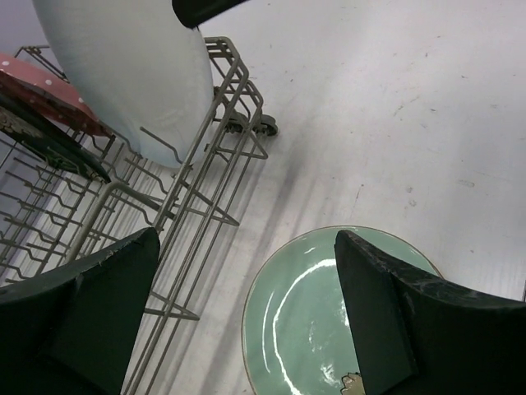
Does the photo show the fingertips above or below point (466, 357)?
The fingertips appear above point (466, 357) in the photo.

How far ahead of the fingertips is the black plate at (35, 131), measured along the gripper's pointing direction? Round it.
About 24 centimetres.

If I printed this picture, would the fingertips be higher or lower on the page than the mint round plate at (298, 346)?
The fingertips are higher in the picture.

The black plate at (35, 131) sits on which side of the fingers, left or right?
Left.

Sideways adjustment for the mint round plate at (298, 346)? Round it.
5 centimetres to the right.

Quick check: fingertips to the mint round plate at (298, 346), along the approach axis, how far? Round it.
About 1 centimetre.

